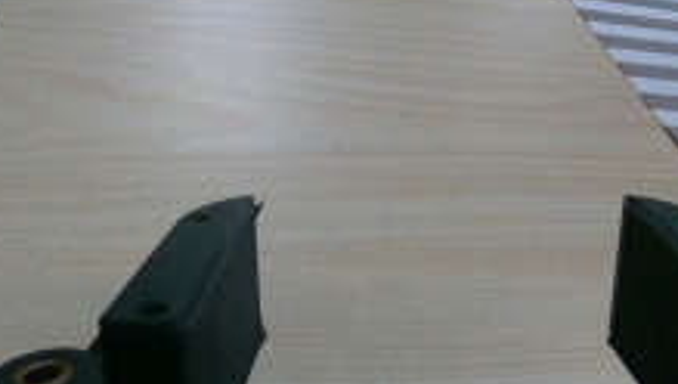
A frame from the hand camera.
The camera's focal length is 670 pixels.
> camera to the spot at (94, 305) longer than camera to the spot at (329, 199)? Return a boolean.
false
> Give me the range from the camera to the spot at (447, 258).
~0.191 m
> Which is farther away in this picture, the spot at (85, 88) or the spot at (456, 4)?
the spot at (456, 4)
